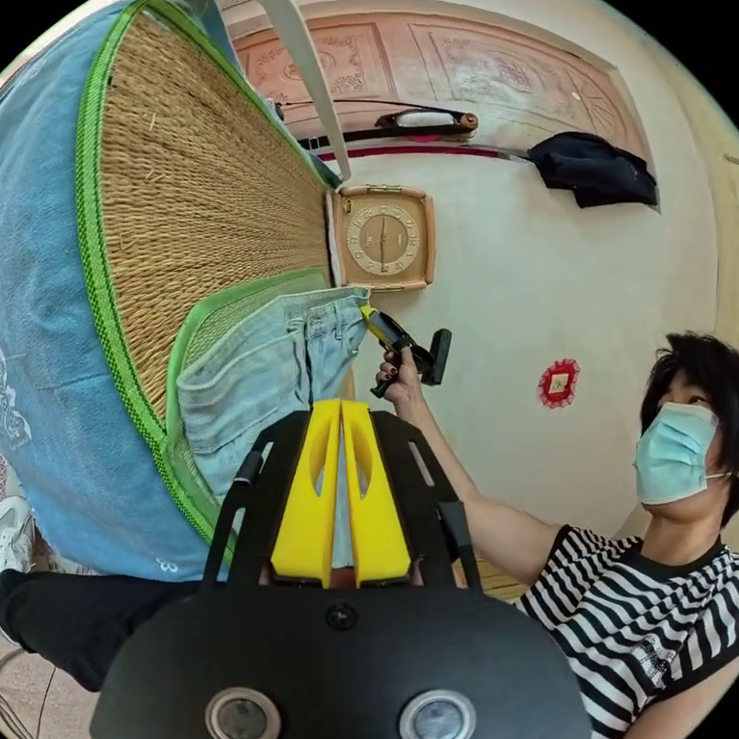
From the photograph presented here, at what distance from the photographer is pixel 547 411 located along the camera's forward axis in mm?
1488

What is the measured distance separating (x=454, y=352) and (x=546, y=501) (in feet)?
5.412

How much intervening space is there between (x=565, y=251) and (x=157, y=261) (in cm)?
160.9

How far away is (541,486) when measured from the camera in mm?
1762

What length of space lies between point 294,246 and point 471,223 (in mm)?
927

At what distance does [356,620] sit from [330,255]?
1044mm

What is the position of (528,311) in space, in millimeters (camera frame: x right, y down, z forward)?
(814, -316, 1269)

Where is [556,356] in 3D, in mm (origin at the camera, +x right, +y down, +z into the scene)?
(1055, -105, 1348)

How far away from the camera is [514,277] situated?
1.213 meters

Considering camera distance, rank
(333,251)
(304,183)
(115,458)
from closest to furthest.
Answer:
(115,458), (304,183), (333,251)

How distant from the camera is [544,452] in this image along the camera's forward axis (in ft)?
5.306

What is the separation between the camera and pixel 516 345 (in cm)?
134.2

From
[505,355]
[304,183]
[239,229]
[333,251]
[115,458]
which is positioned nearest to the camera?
[115,458]

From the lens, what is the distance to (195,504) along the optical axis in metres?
0.180

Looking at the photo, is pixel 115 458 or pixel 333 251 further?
pixel 333 251

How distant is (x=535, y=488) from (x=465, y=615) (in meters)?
2.311

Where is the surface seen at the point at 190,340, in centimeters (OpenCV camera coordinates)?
(-15.0, -3.0, 20.0)

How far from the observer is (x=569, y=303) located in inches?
48.69

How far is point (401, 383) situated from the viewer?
43.8 cm

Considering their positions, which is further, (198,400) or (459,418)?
(459,418)

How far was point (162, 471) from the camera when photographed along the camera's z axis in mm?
156

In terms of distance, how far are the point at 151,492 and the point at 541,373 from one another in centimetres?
169.5

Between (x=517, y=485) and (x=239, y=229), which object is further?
(x=517, y=485)
